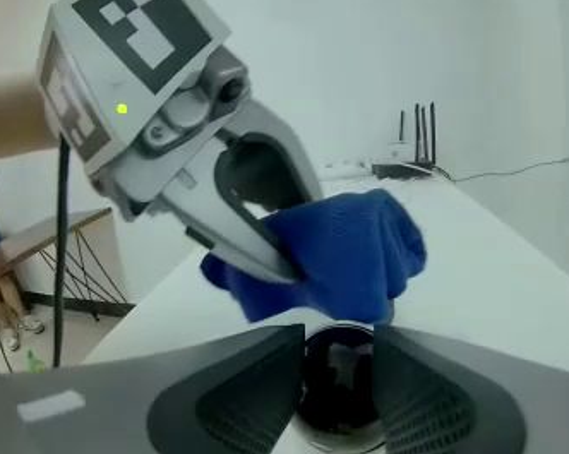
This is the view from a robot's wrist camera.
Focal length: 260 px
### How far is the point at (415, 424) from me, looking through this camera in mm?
about 74 mm

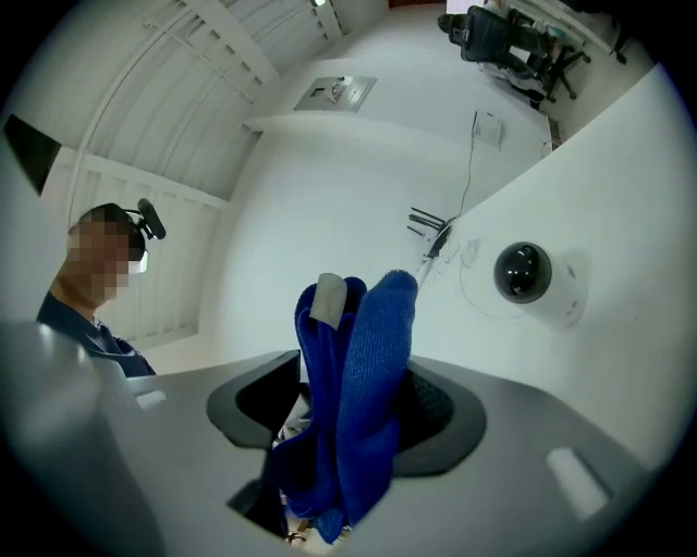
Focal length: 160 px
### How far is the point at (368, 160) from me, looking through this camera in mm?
about 1074 mm

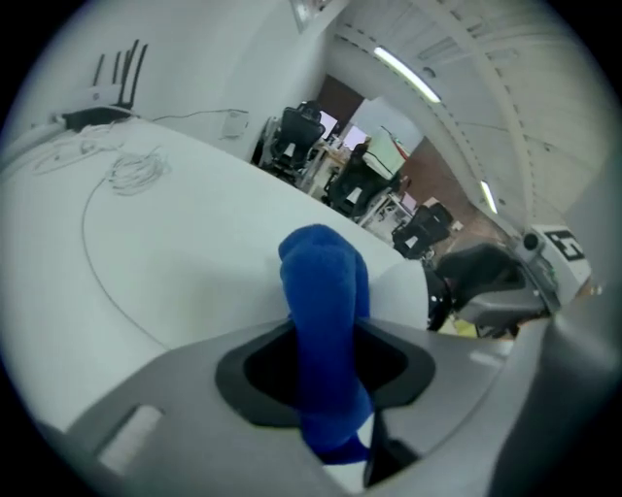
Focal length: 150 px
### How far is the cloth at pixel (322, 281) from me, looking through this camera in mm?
about 95 mm

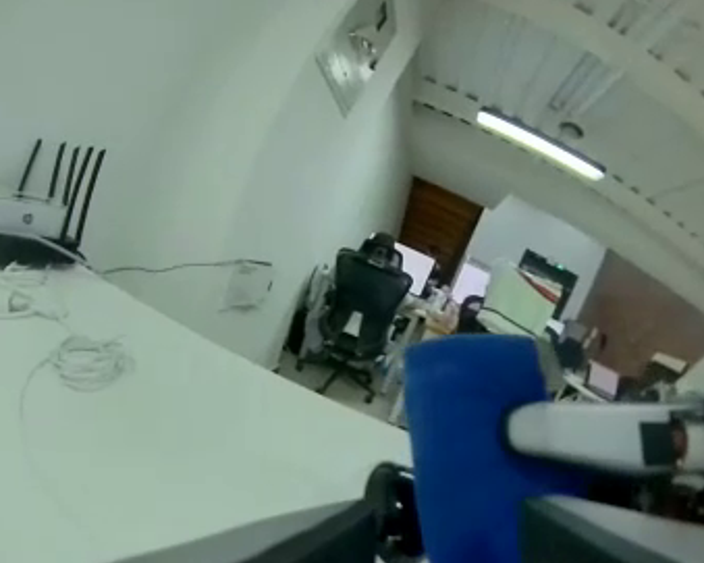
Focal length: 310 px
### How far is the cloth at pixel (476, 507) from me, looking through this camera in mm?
about 97 mm

